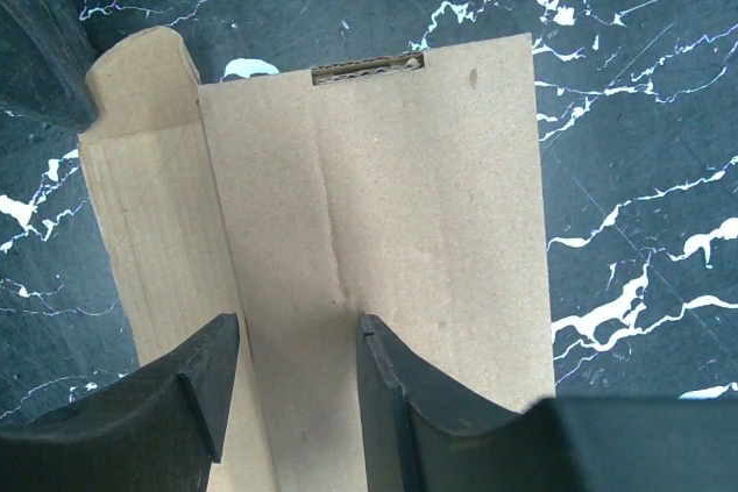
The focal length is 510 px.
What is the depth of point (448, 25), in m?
0.18
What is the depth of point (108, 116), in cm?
17.7
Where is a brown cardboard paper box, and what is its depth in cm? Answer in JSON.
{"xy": [375, 184], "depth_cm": 13.9}
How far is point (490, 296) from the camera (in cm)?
14.9
